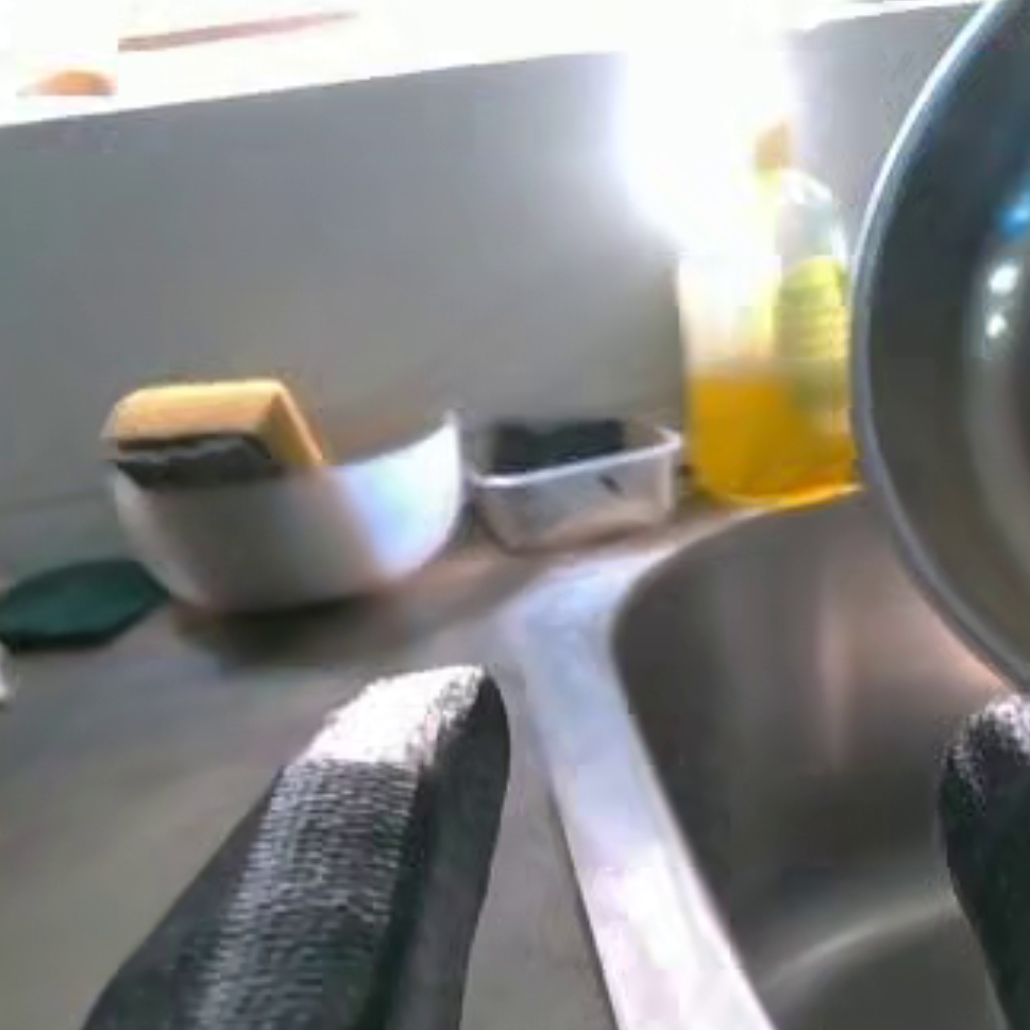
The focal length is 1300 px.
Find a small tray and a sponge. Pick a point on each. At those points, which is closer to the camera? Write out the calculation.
Small tray: pixel (581, 470), depth ≈ 53.3 cm
Sponge: pixel (224, 416), depth ≈ 46.4 cm
Depths: 46.4 < 53.3
Closer: sponge
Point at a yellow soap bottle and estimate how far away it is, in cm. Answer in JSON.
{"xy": [773, 339], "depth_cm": 54.9}
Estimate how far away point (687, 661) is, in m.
0.505
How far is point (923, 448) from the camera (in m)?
0.256
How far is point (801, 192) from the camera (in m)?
0.550
